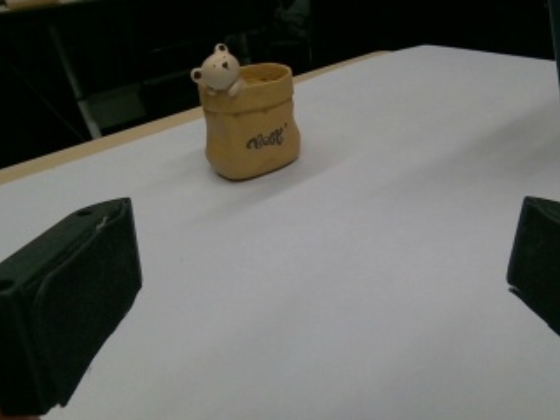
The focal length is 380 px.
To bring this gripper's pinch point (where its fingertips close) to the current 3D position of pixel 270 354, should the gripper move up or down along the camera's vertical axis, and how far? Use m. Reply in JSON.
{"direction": "down", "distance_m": 0.063}

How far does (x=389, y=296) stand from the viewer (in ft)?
0.664

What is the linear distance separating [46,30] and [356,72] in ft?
4.352

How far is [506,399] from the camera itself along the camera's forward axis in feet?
0.494

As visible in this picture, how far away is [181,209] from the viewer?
0.300 m

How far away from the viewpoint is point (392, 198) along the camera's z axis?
0.277 metres

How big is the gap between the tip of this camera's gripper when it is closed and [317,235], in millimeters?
142

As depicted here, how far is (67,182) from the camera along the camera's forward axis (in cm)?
35.9

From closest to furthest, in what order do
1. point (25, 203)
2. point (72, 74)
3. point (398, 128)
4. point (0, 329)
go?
point (0, 329)
point (25, 203)
point (398, 128)
point (72, 74)

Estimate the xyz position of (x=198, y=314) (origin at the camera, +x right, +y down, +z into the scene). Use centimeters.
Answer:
(-4.4, 5.7, 20.9)

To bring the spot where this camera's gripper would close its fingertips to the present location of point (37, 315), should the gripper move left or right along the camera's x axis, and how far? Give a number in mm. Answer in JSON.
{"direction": "left", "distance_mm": 54}

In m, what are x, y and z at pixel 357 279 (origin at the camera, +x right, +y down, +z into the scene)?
(0.045, 0.040, 0.216)

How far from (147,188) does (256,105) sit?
12.1cm

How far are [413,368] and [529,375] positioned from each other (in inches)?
1.89

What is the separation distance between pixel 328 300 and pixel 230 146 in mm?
155

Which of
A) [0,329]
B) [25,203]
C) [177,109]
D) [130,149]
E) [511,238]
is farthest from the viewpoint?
[177,109]

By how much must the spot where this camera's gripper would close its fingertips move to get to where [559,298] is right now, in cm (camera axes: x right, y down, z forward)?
(4.3, 1.2, -3.6)

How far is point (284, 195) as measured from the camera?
299mm

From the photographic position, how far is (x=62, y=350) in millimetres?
67

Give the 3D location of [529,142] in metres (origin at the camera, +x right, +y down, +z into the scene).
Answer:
(0.222, -0.060, 0.325)

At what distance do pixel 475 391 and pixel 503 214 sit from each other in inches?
5.40

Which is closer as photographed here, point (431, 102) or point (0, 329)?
point (0, 329)

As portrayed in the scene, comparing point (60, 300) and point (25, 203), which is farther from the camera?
point (25, 203)

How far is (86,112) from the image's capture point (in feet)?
4.968

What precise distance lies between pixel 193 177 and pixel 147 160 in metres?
0.071

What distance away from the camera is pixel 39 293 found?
6.2 cm

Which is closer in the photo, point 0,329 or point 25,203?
point 0,329
